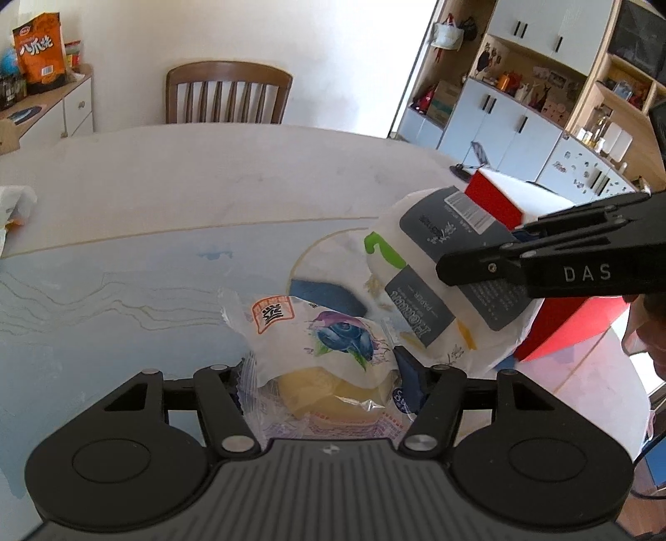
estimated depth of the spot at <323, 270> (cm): 29.9
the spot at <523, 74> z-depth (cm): 182.3
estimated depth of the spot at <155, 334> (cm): 20.4
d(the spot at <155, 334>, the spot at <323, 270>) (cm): 16.4
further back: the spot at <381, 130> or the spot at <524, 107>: spot at <524, 107>
